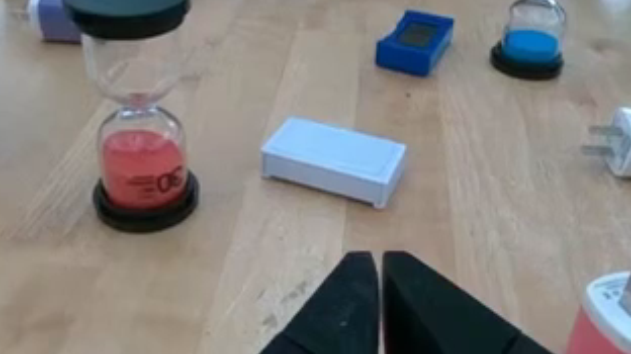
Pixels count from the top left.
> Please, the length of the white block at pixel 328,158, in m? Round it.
0.06m
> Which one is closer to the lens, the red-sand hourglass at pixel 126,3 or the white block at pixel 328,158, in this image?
the red-sand hourglass
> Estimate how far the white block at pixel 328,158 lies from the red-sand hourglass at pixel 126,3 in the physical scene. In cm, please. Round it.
11cm
